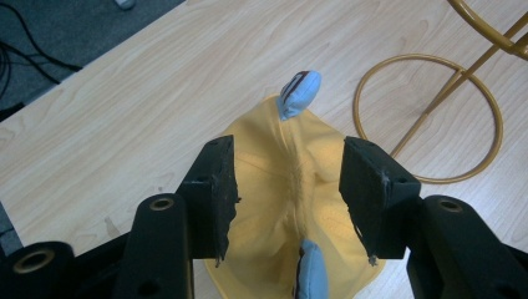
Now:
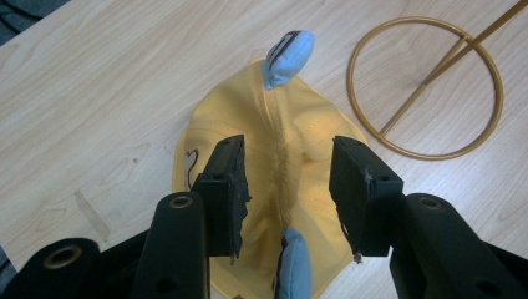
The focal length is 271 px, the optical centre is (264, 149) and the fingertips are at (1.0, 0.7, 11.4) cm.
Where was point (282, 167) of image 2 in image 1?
[297, 185]
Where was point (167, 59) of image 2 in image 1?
[190, 97]
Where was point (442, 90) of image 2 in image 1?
[443, 118]
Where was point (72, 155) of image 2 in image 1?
[105, 184]
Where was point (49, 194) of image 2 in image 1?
[81, 221]
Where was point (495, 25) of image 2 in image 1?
[484, 57]
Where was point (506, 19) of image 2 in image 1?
[493, 51]
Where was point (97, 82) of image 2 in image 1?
[128, 119]
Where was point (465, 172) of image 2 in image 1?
[473, 194]
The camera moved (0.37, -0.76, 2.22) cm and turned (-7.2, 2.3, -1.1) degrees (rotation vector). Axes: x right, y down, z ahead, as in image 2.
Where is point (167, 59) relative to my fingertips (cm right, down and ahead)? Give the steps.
Same point in image 1: (190, 97)
Lens distortion: small
Corrected for the turn = (190, 97) rotated by (7.2, -2.3, 1.1) degrees = (177, 58)
Parallax in x = 177 − 167 = 10 px
Pixels from centre = 177 − 264 = -87 px
Depth = (focal length × move right − pixels from centre × move ahead) / parallax = (271 × 0.37 − (-87) × 2.22) / 10 = (100.27 − (-193.14)) / 10 = 293.41 / 10 = 29.3 cm
Right of the camera ≈ -10.5 cm
Down from the camera ≈ -9.9 cm
Offset = (right, down, depth) − fingertips = (-10.5, -9.9, 29.3) − (1.0, 0.7, 11.4) = (-11.5, -10.6, 17.9) cm
Between the fingers? no
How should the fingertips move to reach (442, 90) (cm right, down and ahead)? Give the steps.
Same point in image 1: (443, 118)
Lens distortion: small
Corrected for the turn = (443, 118) rotated by (7.2, -2.3, 1.1) degrees = (432, 87)
Parallax in x = 432 − 442 = -10 px
Pixels from centre = 432 − 264 = 168 px
Depth = (focal length × move right − pixels from centre × move ahead) / parallax = (271 × 0.37 − 168 × 2.22) / (-10) = (100.27 − 372.96) / (-10) = -272.69 / (-10) = 27.3 cm
Right of the camera ≈ 18.2 cm
Down from the camera ≈ -6.1 cm
Offset = (right, down, depth) − fingertips = (18.2, -6.1, 27.3) − (1.0, 0.7, 11.4) = (17.2, -6.8, 15.9) cm
Between the fingers? no
